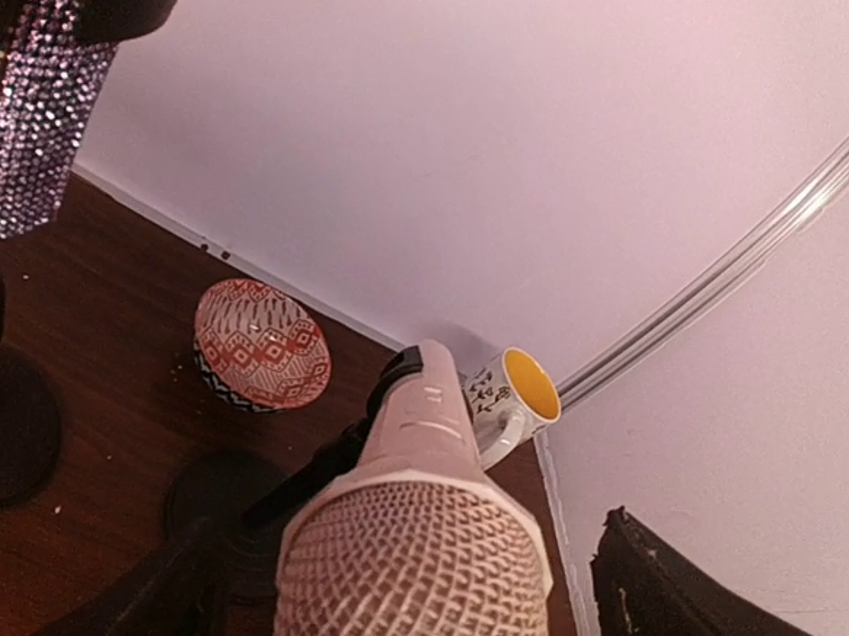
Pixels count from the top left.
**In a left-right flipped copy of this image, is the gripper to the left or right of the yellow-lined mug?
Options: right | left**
right

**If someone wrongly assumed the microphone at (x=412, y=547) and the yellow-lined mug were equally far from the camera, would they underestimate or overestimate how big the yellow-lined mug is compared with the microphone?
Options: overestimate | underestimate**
underestimate

